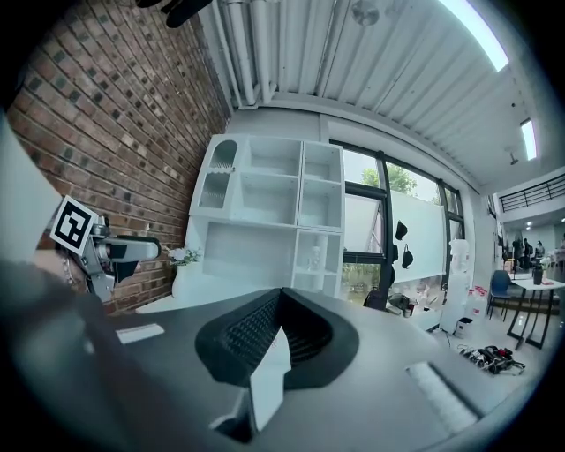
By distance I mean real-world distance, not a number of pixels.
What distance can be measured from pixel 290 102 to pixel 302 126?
1.089 feet

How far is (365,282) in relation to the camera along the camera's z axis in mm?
1471

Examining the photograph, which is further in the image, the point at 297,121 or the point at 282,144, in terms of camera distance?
the point at 297,121

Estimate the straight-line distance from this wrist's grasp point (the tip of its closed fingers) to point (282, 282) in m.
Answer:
1.005

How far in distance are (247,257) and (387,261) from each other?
5.202 ft

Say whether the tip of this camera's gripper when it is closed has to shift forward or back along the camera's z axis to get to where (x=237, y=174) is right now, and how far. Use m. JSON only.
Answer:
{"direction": "forward", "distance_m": 0.695}

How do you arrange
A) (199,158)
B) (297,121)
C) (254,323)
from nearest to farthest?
(254,323) → (199,158) → (297,121)

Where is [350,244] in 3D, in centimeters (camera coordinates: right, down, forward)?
(81.4, 25.4, 147.2)

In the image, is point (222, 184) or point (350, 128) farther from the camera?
point (350, 128)

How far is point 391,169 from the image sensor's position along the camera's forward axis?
1610mm

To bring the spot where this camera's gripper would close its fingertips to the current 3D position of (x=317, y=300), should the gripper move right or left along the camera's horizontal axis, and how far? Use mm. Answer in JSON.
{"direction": "right", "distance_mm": 33}

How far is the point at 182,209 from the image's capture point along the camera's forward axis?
836 millimetres

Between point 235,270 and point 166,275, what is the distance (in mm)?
514

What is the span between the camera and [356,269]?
58.66 inches

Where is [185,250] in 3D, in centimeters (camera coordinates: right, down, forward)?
(-52.5, 14.6, 63.3)

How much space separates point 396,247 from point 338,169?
1.353m

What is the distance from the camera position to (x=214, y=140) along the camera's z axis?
2.766 ft

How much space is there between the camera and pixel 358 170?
1599mm

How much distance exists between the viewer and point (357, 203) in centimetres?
155.1

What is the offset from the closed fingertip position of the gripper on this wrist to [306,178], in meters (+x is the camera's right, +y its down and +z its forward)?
(0.168, -0.340, 0.712)

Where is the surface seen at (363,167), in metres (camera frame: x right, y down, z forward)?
(1.144, -0.790, 1.614)

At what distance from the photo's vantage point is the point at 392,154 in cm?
154.9

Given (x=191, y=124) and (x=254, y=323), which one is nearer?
(x=254, y=323)

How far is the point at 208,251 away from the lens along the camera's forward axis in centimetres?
103.0

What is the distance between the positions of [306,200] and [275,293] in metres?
0.999

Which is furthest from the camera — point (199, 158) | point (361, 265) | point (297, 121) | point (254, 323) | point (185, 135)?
point (361, 265)

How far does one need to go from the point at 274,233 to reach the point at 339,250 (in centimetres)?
51.6
